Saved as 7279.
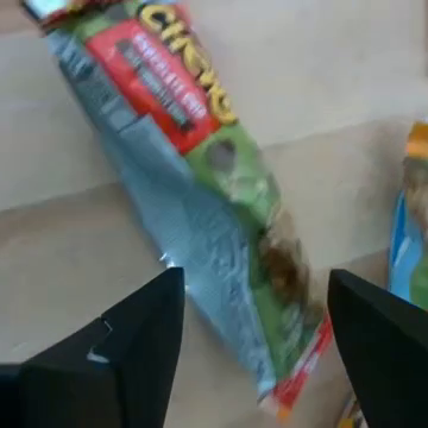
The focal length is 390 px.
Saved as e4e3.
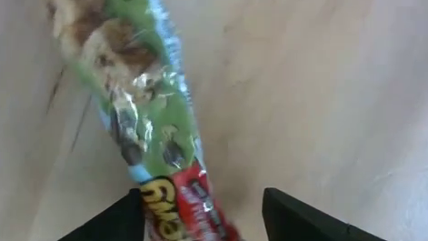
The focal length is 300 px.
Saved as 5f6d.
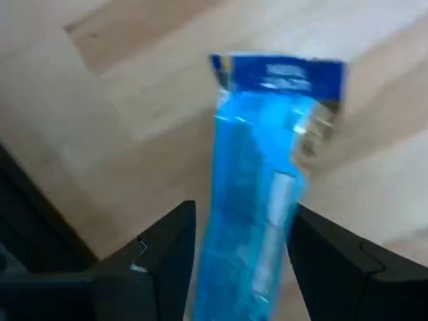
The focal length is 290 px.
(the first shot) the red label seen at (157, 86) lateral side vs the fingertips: left
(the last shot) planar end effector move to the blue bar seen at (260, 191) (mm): 5 to the right; 16 up
